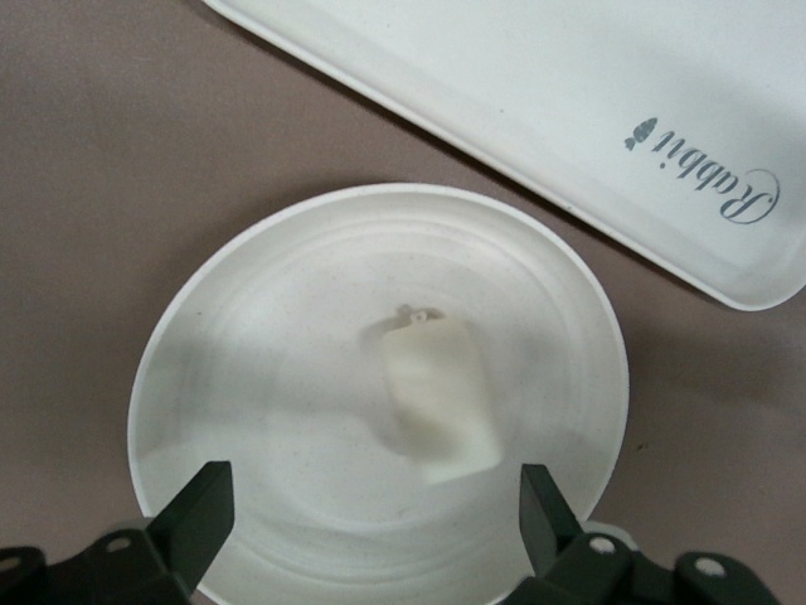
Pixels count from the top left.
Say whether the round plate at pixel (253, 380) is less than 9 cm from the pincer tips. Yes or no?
yes
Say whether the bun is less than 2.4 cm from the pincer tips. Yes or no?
no
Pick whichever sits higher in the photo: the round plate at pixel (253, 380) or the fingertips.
the round plate at pixel (253, 380)
